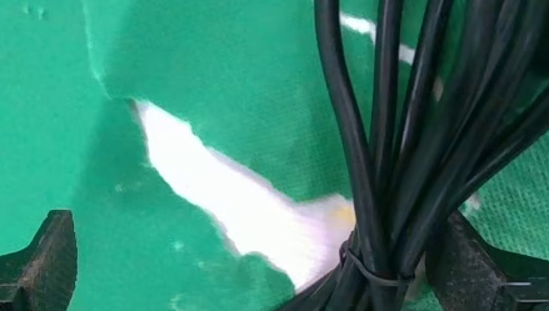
- Estimate depth: the point at x=51, y=162. [cm] Leave out the unit.
= 18.3
- How far away does the point at x=89, y=66 sit from the point where this was shot? [cm] Leave out the unit.
= 17.0
- How far does the point at x=238, y=70 lie from the point of view of this shot? [cm] Leave out the unit.
= 15.8
- Is the point at x=93, y=104 more than 7.7 centimetres from where the picture was taken?
= yes
- Find the distance between the point at x=472, y=179 and the camera. [cm] Leave out the unit.
= 13.1
